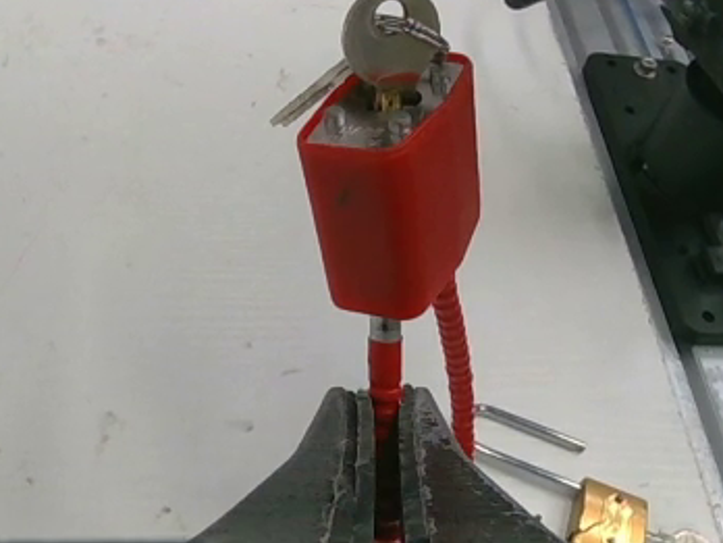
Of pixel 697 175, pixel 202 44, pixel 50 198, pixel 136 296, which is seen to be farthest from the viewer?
pixel 202 44

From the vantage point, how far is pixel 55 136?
37.9 cm

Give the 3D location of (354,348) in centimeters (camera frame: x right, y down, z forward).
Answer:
(-0.3, 3.2, 33.7)

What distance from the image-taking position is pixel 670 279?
38.0 centimetres

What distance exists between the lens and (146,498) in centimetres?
28.5

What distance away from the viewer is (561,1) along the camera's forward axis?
520 millimetres

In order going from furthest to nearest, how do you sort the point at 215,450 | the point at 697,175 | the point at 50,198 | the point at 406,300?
the point at 697,175
the point at 50,198
the point at 215,450
the point at 406,300

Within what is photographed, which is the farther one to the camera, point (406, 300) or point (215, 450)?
point (215, 450)

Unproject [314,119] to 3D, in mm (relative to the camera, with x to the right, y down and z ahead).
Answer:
(-7, -21, 117)

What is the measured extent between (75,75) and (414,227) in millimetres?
334

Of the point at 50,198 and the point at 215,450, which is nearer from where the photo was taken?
the point at 215,450

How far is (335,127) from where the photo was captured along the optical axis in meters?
0.117

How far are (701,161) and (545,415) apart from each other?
14.9 cm

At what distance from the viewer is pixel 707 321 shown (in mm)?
372

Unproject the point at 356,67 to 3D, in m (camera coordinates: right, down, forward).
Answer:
(-0.001, -0.029, 0.116)

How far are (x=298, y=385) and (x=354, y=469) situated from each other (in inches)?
8.76

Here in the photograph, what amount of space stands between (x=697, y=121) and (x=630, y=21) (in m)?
0.171

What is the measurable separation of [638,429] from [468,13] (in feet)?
0.905

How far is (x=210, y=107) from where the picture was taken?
0.407m

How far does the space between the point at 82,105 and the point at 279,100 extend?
95 mm

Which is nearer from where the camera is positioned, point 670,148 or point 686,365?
point 686,365

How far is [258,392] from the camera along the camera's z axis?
31.7 centimetres

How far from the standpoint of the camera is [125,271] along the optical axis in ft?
1.117
